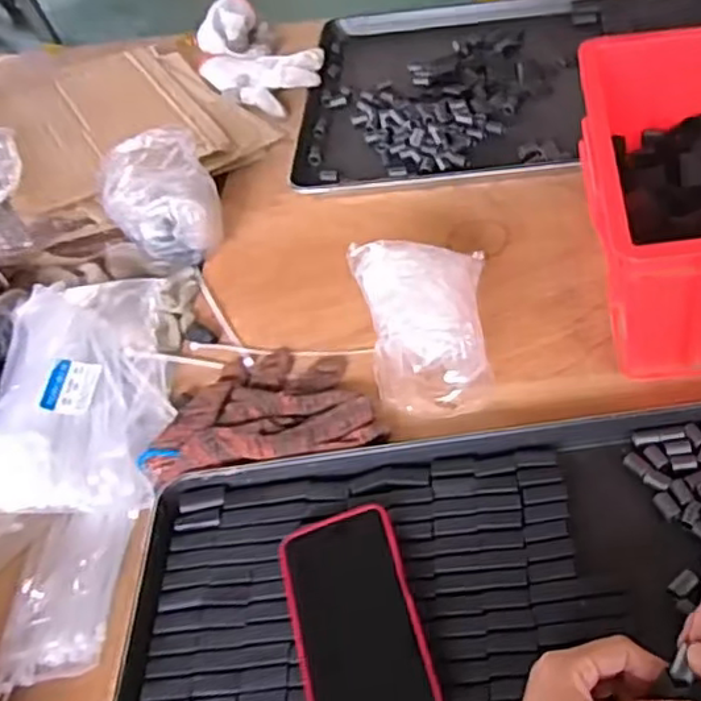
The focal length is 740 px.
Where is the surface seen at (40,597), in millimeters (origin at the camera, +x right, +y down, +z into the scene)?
(-218, 187, 607)

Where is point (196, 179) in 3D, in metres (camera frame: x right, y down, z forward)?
(-0.136, -0.163, 0.807)

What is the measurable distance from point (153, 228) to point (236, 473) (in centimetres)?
29.9

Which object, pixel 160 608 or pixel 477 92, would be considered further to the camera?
pixel 477 92

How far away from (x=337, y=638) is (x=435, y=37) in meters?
0.824

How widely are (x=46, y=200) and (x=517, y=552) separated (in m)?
0.659

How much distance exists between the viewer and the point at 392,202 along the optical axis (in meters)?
0.813

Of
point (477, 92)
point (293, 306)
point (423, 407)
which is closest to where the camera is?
point (423, 407)

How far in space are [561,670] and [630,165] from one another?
0.520m

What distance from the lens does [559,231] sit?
2.380 ft

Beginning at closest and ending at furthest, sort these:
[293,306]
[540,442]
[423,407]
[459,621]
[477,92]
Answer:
[459,621] < [540,442] < [423,407] < [293,306] < [477,92]

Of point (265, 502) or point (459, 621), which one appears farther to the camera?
point (265, 502)

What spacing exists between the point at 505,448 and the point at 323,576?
0.544ft

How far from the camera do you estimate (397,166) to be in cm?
84.6

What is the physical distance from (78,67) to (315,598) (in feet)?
3.001

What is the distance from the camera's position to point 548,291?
68.0 centimetres

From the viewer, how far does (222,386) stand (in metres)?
0.690

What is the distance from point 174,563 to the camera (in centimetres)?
57.6

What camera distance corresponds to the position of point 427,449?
0.580 metres

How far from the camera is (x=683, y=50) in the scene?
68.3 centimetres

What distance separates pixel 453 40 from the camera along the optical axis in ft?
3.287

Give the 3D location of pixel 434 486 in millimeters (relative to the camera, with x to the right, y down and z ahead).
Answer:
(66, 105, 556)

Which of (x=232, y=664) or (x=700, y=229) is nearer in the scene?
(x=232, y=664)
